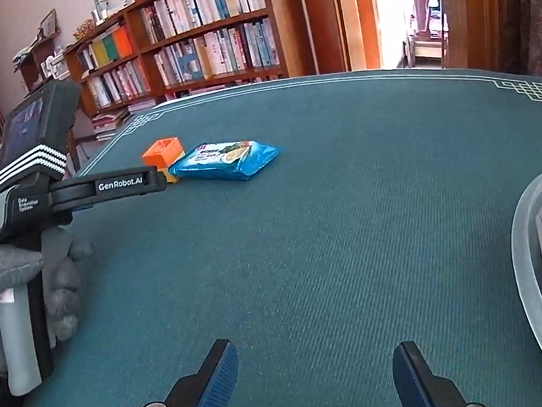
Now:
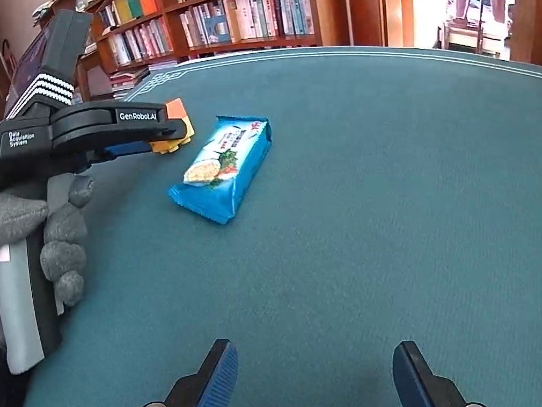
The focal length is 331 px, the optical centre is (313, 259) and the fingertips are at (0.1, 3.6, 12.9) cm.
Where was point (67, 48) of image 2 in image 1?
[61, 120]
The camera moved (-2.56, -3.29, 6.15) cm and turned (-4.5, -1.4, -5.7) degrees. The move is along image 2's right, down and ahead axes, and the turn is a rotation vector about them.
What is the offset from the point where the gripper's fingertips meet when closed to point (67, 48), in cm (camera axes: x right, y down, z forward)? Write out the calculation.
Same point in image 1: (61, 120)
Lens distortion: too large to triangulate
Estimated depth ~ 12.6 cm
Right of the camera ~ -14.8 cm
Down from the camera ~ -12.7 cm
Offset = (right, down, depth) - fingertips = (-14.8, -12.7, 12.6) - (0.1, 3.6, 12.9) = (-14.9, -16.3, -0.3) cm
Between the fingers? no
